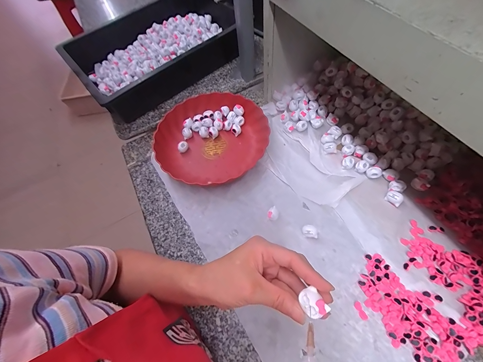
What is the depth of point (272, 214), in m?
0.403
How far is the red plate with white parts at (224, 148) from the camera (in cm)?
49.5
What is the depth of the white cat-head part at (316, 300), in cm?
20.3
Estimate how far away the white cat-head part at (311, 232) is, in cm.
39.1
